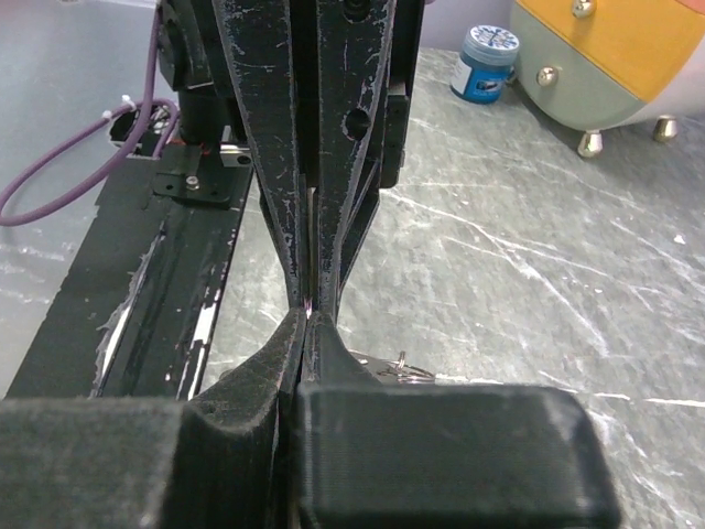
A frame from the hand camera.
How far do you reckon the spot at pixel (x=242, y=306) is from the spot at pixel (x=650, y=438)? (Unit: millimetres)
314
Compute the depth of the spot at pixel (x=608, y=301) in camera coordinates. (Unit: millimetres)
430
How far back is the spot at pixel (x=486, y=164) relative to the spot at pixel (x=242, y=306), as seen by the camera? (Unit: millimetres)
157
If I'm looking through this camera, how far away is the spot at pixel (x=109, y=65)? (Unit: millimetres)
532
